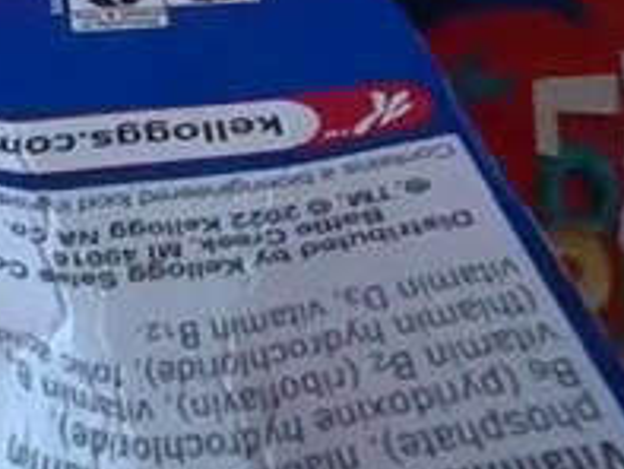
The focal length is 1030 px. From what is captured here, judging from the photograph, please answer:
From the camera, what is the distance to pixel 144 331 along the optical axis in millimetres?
64

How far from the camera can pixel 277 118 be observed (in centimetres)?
8.2

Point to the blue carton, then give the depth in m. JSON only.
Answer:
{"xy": [261, 388], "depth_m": 0.062}

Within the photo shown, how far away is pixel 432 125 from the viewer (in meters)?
0.08

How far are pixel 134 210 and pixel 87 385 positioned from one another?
16 mm

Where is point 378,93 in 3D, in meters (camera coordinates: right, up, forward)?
(0.005, 0.011, 0.086)

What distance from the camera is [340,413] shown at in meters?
0.06

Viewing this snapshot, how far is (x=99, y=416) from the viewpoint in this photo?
0.193ft

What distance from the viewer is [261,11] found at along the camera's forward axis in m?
0.10

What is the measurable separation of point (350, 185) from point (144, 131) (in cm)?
1.6

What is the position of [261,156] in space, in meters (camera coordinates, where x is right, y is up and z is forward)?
(-0.004, 0.006, 0.079)

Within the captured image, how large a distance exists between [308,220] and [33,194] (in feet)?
0.06

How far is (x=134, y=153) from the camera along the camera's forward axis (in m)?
0.08

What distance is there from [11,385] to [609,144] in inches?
2.58

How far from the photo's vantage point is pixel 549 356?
0.07 m
